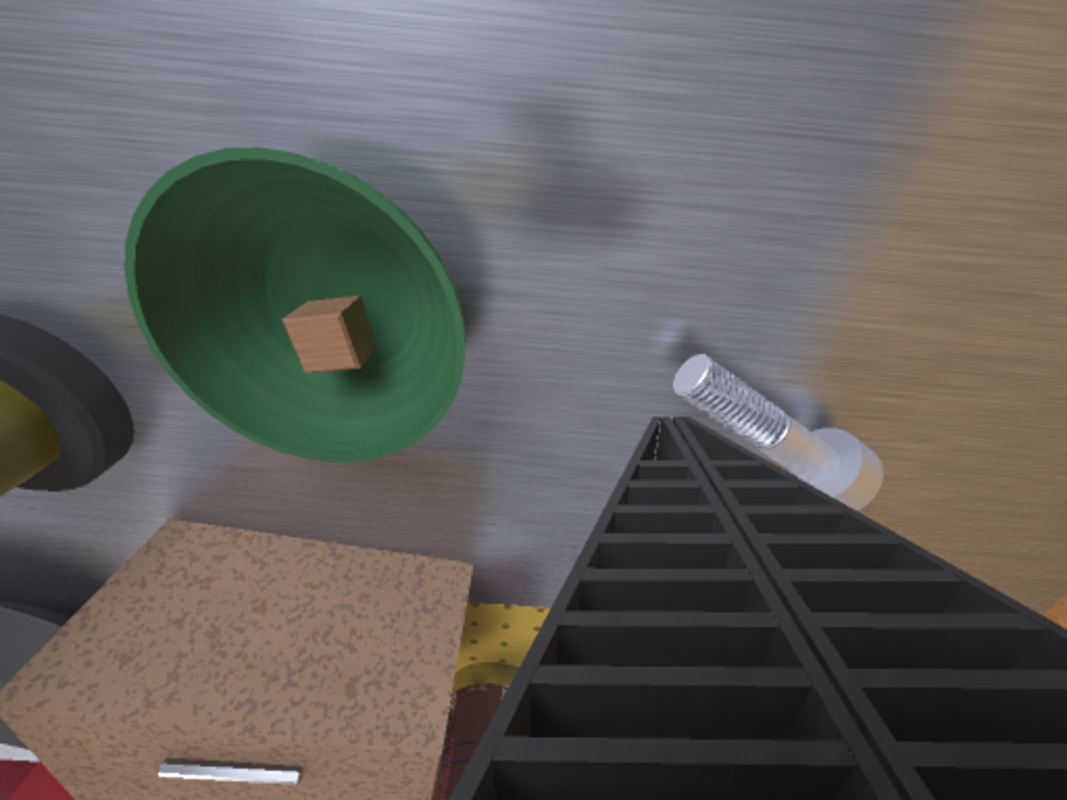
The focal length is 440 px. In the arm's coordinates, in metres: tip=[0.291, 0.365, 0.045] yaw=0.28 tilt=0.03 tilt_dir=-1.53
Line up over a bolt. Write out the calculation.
Bolt: pixel (782, 436)
Where the gripper would land: (605, 282)
Error right in the picture ≈ 0.075 m
Error up in the picture ≈ -0.057 m
Picture right, in the arm's axes = (cos(yaw), sin(yaw)) = (cos(0.28), sin(0.28)) = (0.961, 0.276)
Picture up, in the arm's axes = (-sin(yaw), cos(yaw)) = (-0.276, 0.961)
Move = error right × picture right + error up × picture up = 0.075 × (0.961, 0.276) + (-0.057) × (-0.276, 0.961) = (0.088, -0.034) m
Target = tip + move = (0.291, 0.365) + (0.088, -0.034) = (0.379, 0.331) m
Distance to move = √(0.088² + (-0.034)²) = 0.094 m
Already lined up (within 0.02 m)? 0.094 ≥ 0.02, so no
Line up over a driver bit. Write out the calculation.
Driver bit: pixel (230, 771)
Where the gripper would land: (605, 282)
Error right in the picture ≈ -0.162 m
Error up in the picture ≈ -0.183 m
Picture right, in the arm's axes = (cos(yaw), sin(yaw)) = (cos(0.28), sin(0.28)) = (0.961, 0.276)
Picture up, in the arm's axes = (-sin(yaw), cos(yaw)) = (-0.276, 0.961)
Move = error right × picture right + error up × picture up = -0.162 × (0.961, 0.276) + (-0.183) × (-0.276, 0.961) = (-0.105, -0.221) m
Target = tip + move = (0.291, 0.365) + (-0.105, -0.221) = (0.186, 0.144) m
Distance to move = √((-0.105)² + (-0.221)²) = 0.245 m
Already lined up (within 0.02 m)? 0.245 ≥ 0.02, so no
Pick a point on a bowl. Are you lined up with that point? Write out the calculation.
Bowl: pixel (276, 259)
Where the gripper would land: (605, 282)
Error right in the picture ≈ -0.132 m
Error up in the picture ≈ 0.012 m
Picture right, in the arm's axes = (cos(yaw), sin(yaw)) = (cos(0.28), sin(0.28)) = (0.961, 0.276)
Picture up, in the arm's axes = (-sin(yaw), cos(yaw)) = (-0.276, 0.961)
Move = error right × picture right + error up × picture up = -0.132 × (0.961, 0.276) + 0.012 × (-0.276, 0.961) = (-0.130, -0.025) m
Target = tip + move = (0.291, 0.365) + (-0.130, -0.025) = (0.161, 0.340) m
Distance to move = √((-0.130)² + (-0.025)²) = 0.132 m
Lined up (within 0.02 m)? 0.132 ≥ 0.02, so no
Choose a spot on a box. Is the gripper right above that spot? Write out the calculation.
Box: pixel (249, 669)
Where the gripper would land: (605, 282)
Error right in the picture ≈ -0.160 m
Error up in the picture ≈ -0.154 m
Picture right, in the arm's axes = (cos(yaw), sin(yaw)) = (cos(0.28), sin(0.28)) = (0.961, 0.276)
Picture up, in the arm's axes = (-sin(yaw), cos(yaw)) = (-0.276, 0.961)
Move = error right × picture right + error up × picture up = -0.160 × (0.961, 0.276) + (-0.154) × (-0.276, 0.961) = (-0.111, -0.192) m
Target = tip + move = (0.291, 0.365) + (-0.111, -0.192) = (0.180, 0.173) m
Distance to move = √((-0.111)² + (-0.192)²) = 0.222 m
Lined up (within 0.02 m)? 0.222 ≥ 0.02, so no
